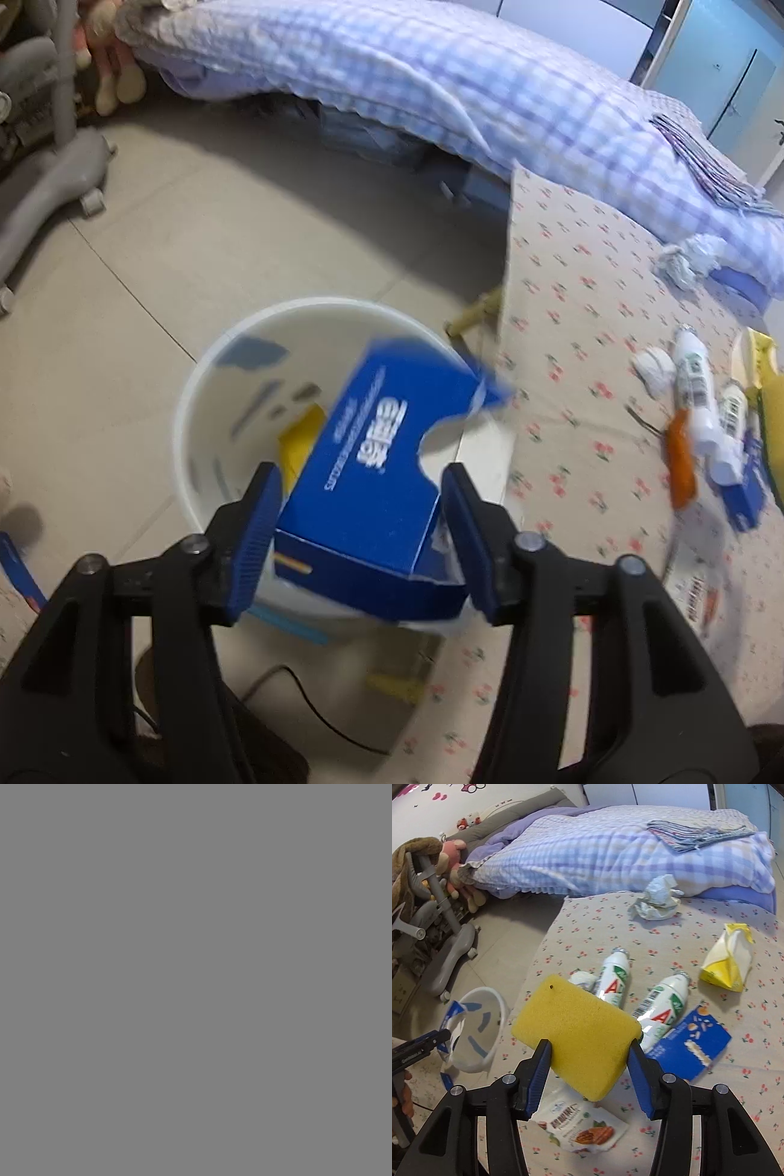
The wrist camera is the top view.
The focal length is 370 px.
Of the white bin @ (207, 386) and the spot at (246, 444), the one with the larger depth is the spot at (246, 444).
The spot at (195, 471) is at a depth of 18 cm.
The spot at (577, 490) has a depth from the camera of 20 cm.
The estimated depth of the spot at (572, 518) from the camera is 19 cm.
The distance from the spot at (154, 463) to the white bin @ (207, 386) is 34 cm.
Of the spot at (154, 463) and the spot at (554, 325), the camera is farther from the spot at (154, 463).
The spot at (261, 230) appears at a camera distance of 63 cm.
From the spot at (577, 490) to the spot at (246, 444) it is 26 cm.
